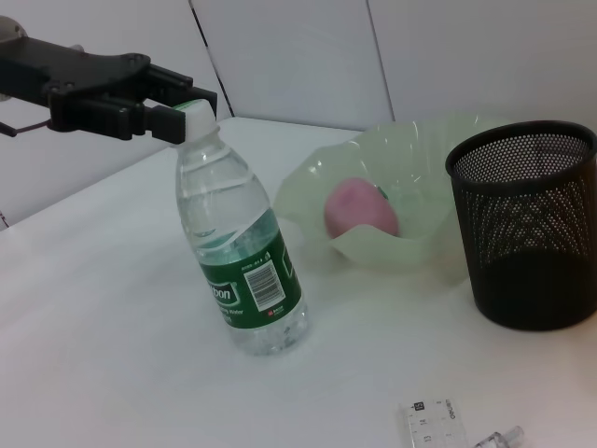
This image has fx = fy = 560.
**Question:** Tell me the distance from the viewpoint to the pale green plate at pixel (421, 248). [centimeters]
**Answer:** About 39.5 cm from the camera.

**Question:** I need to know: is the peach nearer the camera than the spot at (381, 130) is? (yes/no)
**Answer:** Yes.

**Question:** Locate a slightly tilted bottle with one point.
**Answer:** (242, 264)

